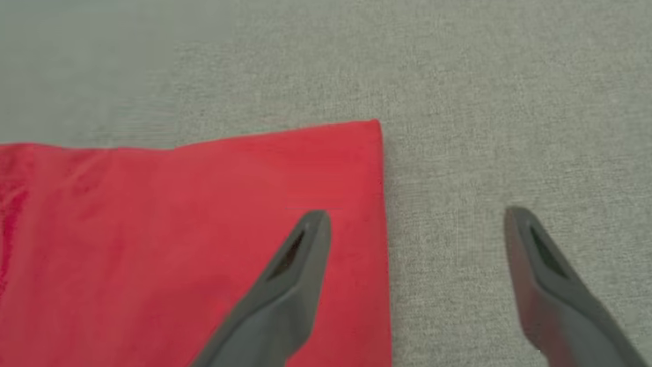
From the lens, the surface at [25, 12] is about 78 cm away.
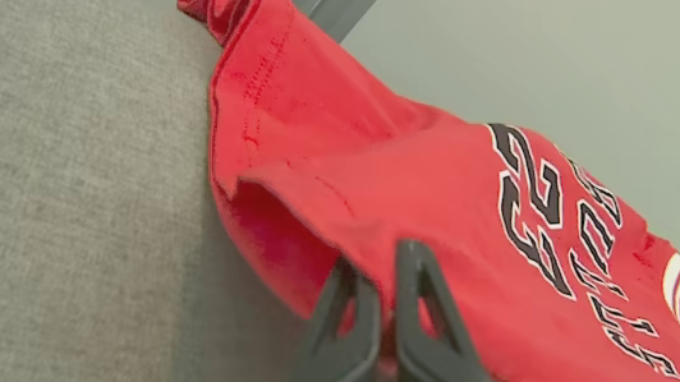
From the lens, the surface at [23, 50] is about 19 cm away.
